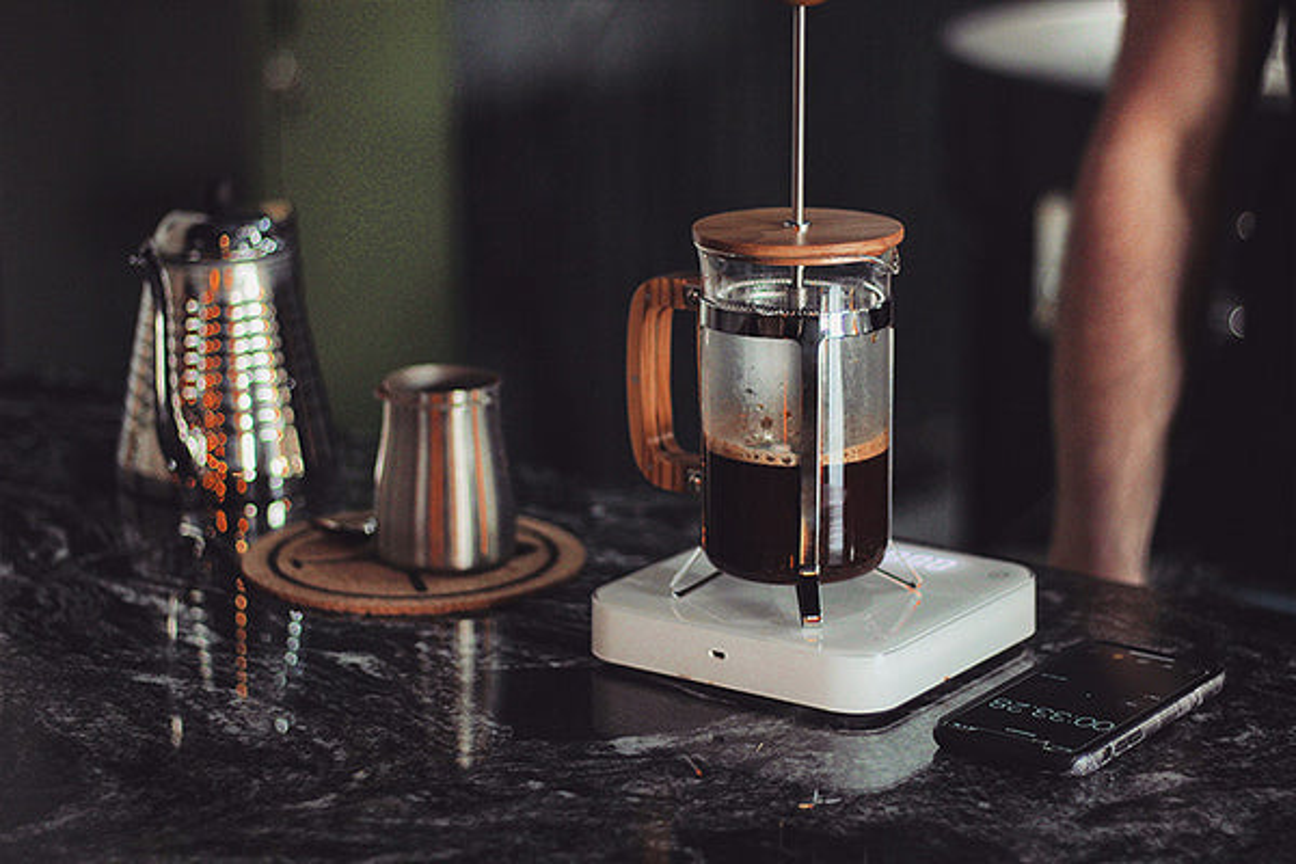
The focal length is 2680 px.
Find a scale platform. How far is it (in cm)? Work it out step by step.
Location: (834, 655)
Edge pixels: (592, 633), (1033, 621)
Span in the image = √((1033 - 592)² + (633 - 621)²) = 441 px
True span ≈ 20.8 cm
Distance = focal length · true span / span in the image = 2680 · 20.8 / 441 = 126.4 cm
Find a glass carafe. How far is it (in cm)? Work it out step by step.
Location: (776, 392)
Edge pixels: (772, 210), (785, 582)
Span in the image = √((785 - 772)² + (582 - 210)²) = 372 px
True span ≈ 17.4 cm
Distance = focal length · true span / span in the image = 2680 · 17.4 / 372 = 125.4 cm
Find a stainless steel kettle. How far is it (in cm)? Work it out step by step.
Location: (223, 361)
Edge pixels: (221, 214), (225, 497)
Span in the image = √((225 - 221)² + (497 - 214)²) = 283 px
True span ≈ 16.6 cm
Distance = focal length · true span / span in the image = 2680 · 16.6 / 283 = 157.2 cm
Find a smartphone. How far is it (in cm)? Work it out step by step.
Location: (1078, 707)
Edge pixels: (936, 741), (1223, 672)
Span in the image = √((1223 - 936)² + (741 - 672)²) = 295 px
True span ≈ 13.2 cm
Distance = focal length · true span / span in the image = 2680 · 13.2 / 295 = 119.9 cm
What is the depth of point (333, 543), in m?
1.47
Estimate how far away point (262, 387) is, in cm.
157.2
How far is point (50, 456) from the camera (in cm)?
173.3
